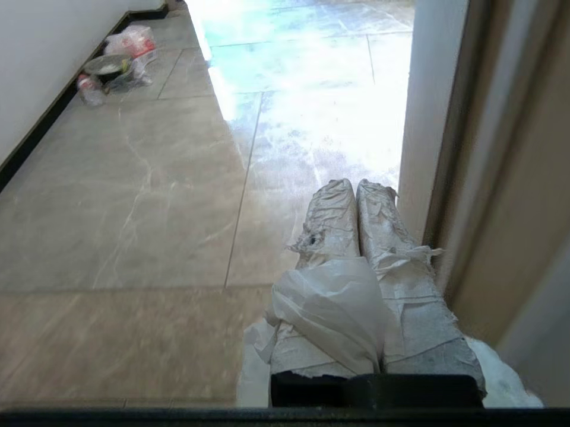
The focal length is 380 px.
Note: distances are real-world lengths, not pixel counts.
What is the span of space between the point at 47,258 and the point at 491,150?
1.108 metres

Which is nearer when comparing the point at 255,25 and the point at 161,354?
the point at 161,354

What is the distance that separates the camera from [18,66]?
1.368 metres

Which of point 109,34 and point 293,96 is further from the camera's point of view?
point 109,34

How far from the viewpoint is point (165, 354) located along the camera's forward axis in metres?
0.821

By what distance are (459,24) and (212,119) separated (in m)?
1.190

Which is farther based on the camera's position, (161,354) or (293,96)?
(293,96)

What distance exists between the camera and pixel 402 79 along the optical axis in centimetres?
140.0

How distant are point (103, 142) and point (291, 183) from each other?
27.88 inches

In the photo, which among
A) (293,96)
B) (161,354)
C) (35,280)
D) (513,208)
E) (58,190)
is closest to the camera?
(513,208)

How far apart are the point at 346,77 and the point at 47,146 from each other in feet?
3.578

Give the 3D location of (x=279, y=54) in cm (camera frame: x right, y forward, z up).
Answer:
(-2.2, 164.0, 67.4)

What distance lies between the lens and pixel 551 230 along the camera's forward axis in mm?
294

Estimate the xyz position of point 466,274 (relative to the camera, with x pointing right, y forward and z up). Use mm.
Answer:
(177, 359, -60)

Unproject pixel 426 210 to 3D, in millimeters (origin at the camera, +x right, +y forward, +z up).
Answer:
(156, 414, 3)

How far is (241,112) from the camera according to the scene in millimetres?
1379

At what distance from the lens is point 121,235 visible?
106.5 centimetres

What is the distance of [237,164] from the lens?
1.197m

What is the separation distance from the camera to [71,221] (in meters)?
1.132

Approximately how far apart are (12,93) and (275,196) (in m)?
0.969

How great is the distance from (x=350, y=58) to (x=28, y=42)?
45.67 inches

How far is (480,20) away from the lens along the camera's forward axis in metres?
0.248

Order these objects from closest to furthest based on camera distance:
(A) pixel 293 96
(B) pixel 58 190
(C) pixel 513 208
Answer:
(C) pixel 513 208 < (B) pixel 58 190 < (A) pixel 293 96
